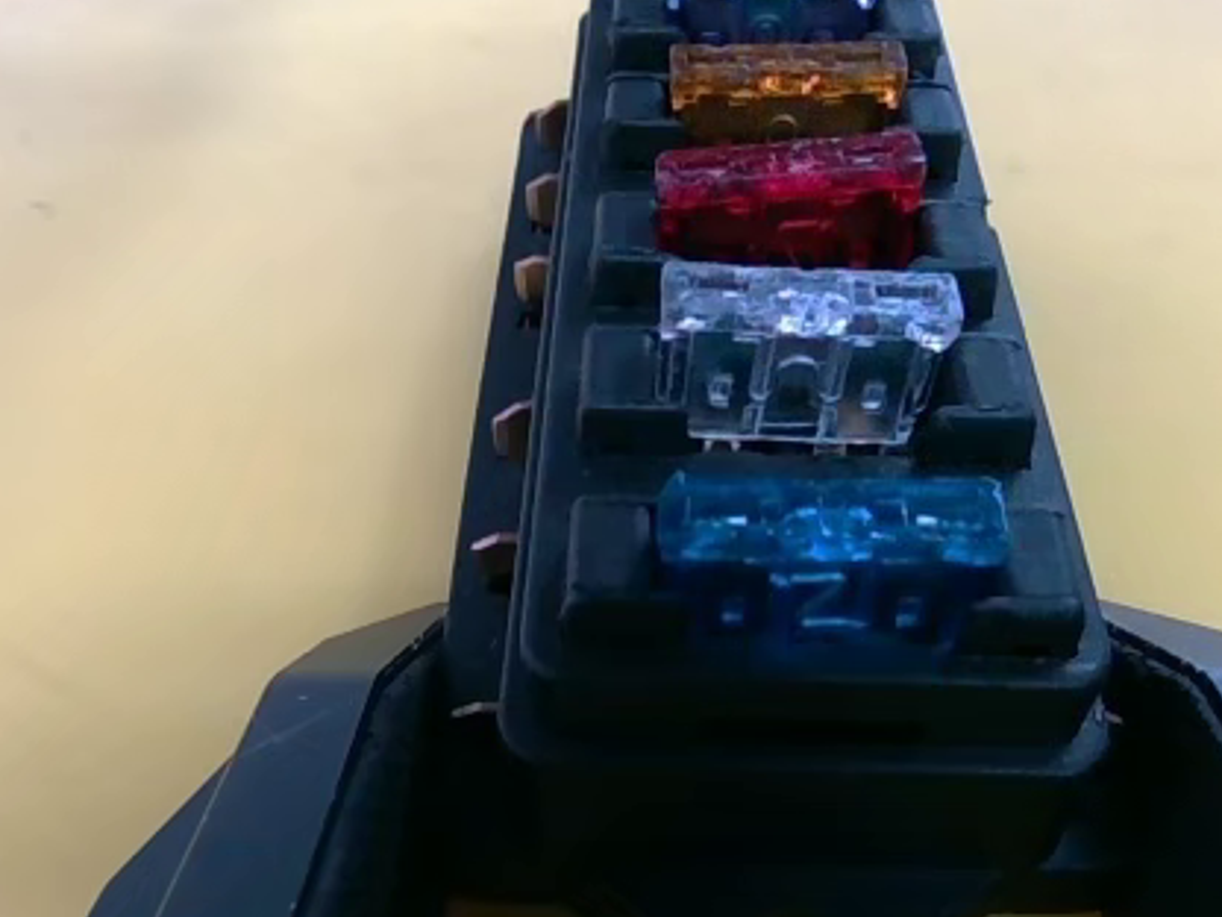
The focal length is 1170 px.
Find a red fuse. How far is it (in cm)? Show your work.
Position in the image: (809, 204)
Edges: (656, 196), (920, 196)
Apparent span = 920 − 656 = 264 px
Real span ≈ 2.3 cm
Depth = focal length × real span ÷ apparent span = 1170 × 2.3 ÷ 264 = 10.2 cm
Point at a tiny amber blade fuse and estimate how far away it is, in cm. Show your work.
Position in the image: (729, 92)
Edges: (670, 94), (905, 87)
Apparent span = √((905 − 670)² + (94 − 87)²) = 235 px
Real span ≈ 2.2 cm
Depth = focal length × real span ÷ apparent span = 1170 × 2.2 ÷ 235 = 11.0 cm
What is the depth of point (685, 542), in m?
0.070
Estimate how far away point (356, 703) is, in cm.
7.2
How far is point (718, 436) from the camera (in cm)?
8.6
